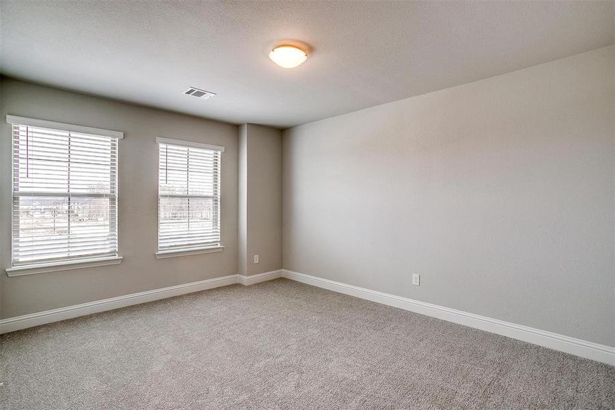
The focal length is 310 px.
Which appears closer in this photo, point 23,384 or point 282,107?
point 23,384

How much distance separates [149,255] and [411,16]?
385 cm

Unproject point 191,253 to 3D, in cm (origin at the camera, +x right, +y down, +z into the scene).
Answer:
(-165, 69, 438)

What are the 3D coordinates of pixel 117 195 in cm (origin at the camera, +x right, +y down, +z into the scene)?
(-228, -11, 369)

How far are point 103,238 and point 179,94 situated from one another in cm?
188

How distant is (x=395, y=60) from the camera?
2660 mm

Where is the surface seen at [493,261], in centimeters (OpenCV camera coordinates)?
(182, 55, 302)

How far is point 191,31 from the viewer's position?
7.25 ft

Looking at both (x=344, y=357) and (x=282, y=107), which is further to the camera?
(x=282, y=107)

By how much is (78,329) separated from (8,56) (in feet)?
8.30

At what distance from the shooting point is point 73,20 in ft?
6.82

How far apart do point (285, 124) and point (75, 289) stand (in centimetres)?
345

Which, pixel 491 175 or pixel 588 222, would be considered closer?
pixel 588 222

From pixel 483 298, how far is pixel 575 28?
2357mm

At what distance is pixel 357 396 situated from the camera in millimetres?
2018

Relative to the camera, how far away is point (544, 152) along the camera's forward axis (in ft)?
8.95

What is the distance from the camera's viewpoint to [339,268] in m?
4.40

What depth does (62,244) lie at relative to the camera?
10.8 feet

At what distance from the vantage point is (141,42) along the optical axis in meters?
2.34

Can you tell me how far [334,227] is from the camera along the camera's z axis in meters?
4.48

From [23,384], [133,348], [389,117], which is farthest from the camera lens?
[389,117]

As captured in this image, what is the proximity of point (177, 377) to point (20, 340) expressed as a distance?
1766 mm

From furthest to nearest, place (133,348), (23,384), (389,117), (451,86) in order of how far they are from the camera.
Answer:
1. (389,117)
2. (451,86)
3. (133,348)
4. (23,384)
